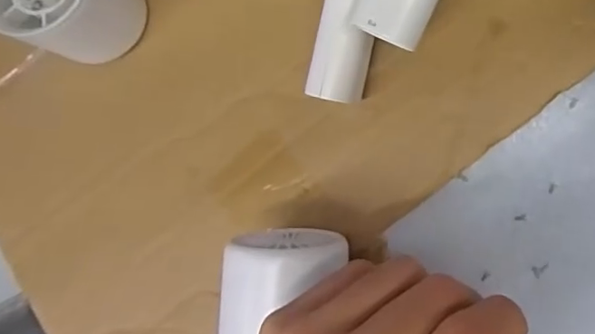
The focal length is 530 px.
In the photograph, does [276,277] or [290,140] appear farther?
[290,140]

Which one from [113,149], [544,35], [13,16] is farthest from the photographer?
[113,149]

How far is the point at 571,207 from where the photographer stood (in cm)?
24.6

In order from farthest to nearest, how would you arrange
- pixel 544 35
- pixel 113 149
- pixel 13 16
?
pixel 113 149, pixel 13 16, pixel 544 35

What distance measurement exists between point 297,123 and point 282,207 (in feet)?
0.148

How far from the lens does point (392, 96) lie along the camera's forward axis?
0.265 m

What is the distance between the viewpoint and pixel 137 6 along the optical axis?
0.313 metres

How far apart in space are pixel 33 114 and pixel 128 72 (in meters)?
0.066

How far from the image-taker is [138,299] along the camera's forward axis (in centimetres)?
33.1

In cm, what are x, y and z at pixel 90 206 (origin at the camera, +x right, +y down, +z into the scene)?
(-11.3, 2.0, 34.6)

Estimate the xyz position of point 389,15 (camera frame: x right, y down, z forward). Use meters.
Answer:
(0.038, -0.063, 0.215)

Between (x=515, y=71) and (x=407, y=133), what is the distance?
63mm

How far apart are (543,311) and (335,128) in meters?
0.140

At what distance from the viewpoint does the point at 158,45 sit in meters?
0.323

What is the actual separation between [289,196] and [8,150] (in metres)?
0.181

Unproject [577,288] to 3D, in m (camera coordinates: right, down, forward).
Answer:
(0.138, 0.061, 0.249)

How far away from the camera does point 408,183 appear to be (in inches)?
10.47

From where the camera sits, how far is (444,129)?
0.843ft

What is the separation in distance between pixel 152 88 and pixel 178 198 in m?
0.064

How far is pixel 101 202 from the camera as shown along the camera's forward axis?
1.128 ft

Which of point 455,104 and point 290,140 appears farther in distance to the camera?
point 290,140

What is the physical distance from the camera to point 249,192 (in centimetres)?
30.4
